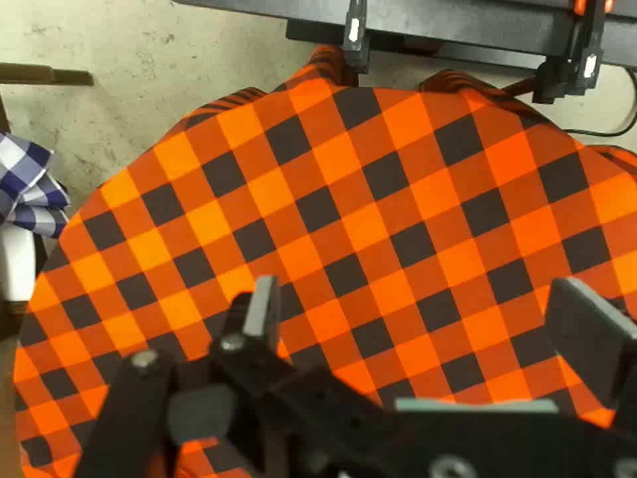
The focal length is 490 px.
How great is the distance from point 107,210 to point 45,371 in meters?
0.241

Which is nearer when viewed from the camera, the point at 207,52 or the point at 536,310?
the point at 536,310

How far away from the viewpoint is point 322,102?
0.496 metres

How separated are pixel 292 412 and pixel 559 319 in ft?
0.336

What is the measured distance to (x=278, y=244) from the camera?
1.771ft

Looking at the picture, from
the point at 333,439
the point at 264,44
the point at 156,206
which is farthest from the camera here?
the point at 264,44

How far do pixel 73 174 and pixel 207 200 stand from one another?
3.047 feet

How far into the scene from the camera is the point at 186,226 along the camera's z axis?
0.549 meters

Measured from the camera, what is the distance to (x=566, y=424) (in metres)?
0.094

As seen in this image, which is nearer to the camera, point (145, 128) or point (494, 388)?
point (494, 388)

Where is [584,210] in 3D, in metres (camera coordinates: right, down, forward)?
(0.265, -0.029, 0.486)

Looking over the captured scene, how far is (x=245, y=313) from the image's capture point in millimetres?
136

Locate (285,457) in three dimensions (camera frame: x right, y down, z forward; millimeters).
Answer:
(-6, 43, 96)

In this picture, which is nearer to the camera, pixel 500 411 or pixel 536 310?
pixel 500 411

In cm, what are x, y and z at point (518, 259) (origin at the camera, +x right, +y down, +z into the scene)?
(20.8, 2.1, 50.7)

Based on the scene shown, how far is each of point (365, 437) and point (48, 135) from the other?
4.658 ft

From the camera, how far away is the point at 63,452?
0.658 m

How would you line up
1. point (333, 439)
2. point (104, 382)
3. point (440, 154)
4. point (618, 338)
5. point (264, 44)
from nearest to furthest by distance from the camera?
point (333, 439) → point (618, 338) → point (440, 154) → point (104, 382) → point (264, 44)

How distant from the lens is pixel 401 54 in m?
1.121

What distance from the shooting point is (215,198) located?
53.7 cm

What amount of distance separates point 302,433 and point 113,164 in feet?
4.319

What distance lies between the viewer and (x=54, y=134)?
126.9cm

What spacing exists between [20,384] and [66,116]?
0.836 metres
